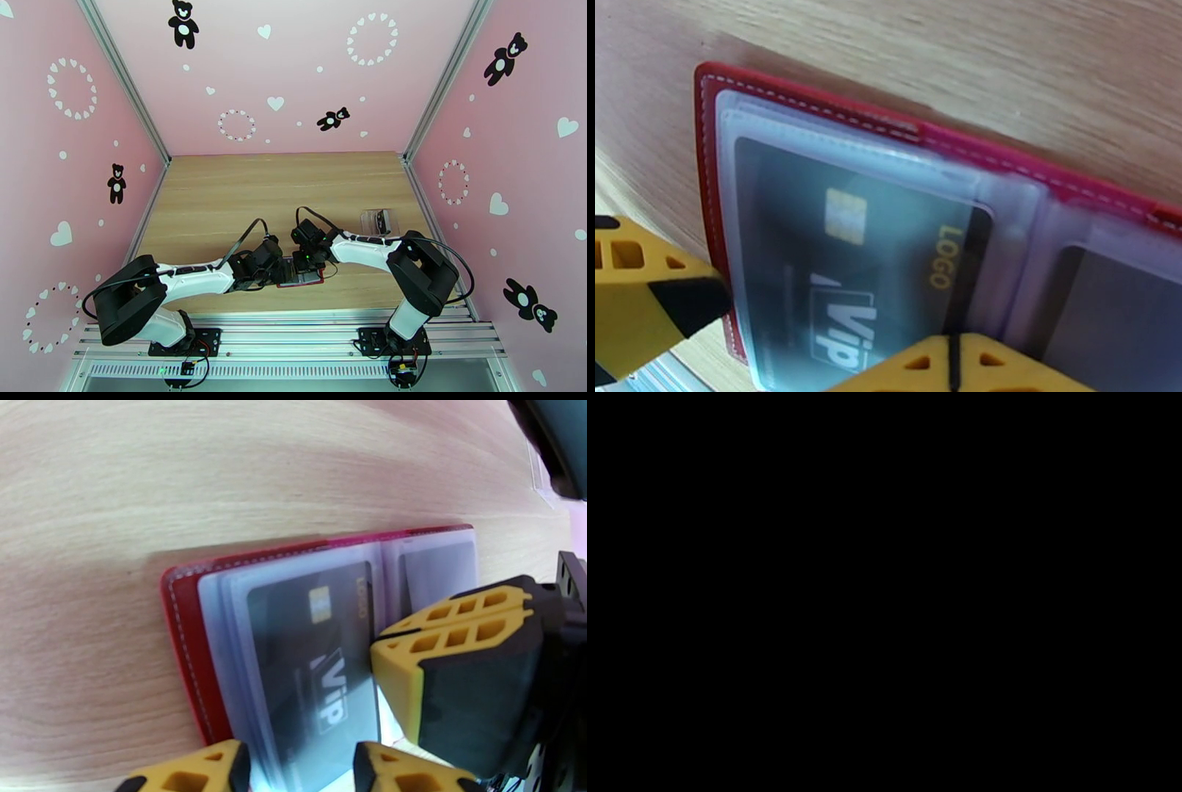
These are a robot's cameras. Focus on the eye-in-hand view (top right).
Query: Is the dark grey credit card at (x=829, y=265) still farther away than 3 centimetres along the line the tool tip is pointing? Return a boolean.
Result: False
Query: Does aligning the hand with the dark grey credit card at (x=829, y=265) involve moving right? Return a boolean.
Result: False
